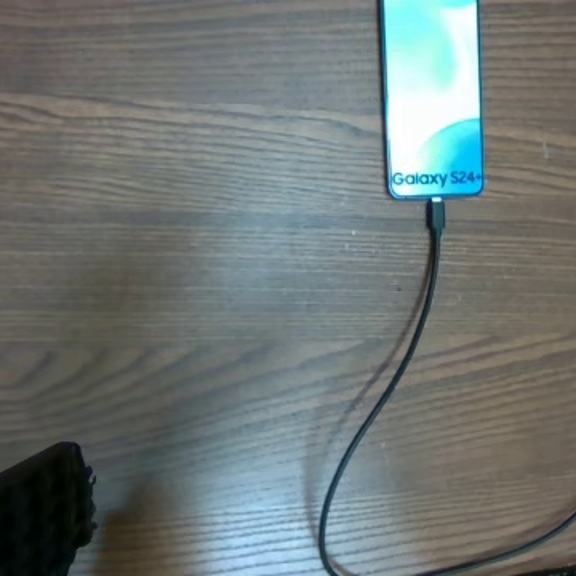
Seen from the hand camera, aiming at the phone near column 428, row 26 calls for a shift up.
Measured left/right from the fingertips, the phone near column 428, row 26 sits 64 mm right.
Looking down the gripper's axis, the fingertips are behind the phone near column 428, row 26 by 346 mm.
